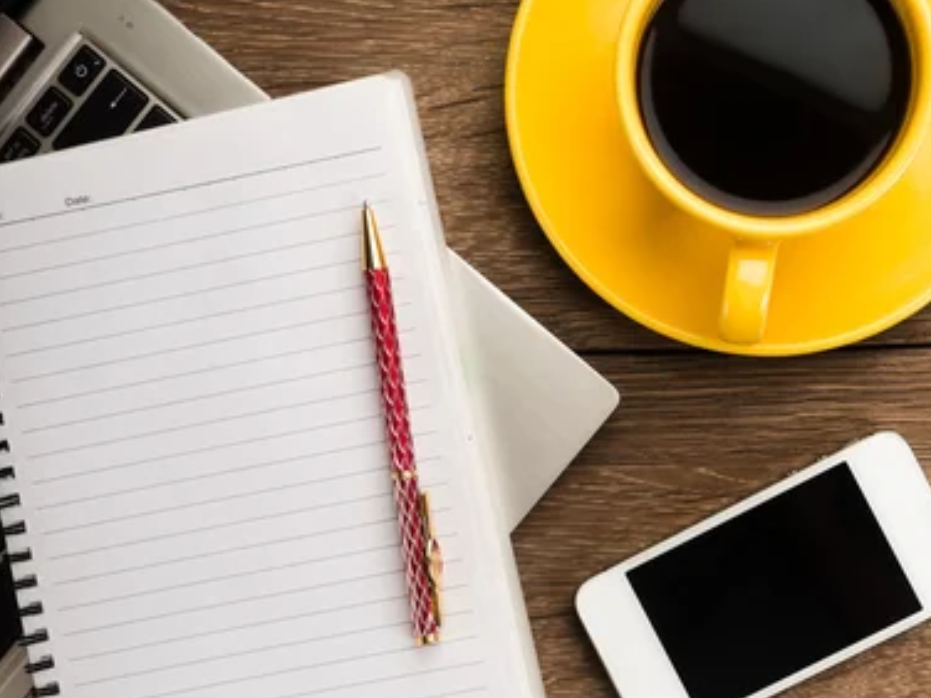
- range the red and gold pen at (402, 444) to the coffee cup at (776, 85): 16.1 cm
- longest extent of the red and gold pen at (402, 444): 13.4 cm
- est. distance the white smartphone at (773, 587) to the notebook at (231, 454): 18.3 cm
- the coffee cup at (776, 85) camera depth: 70.2 cm
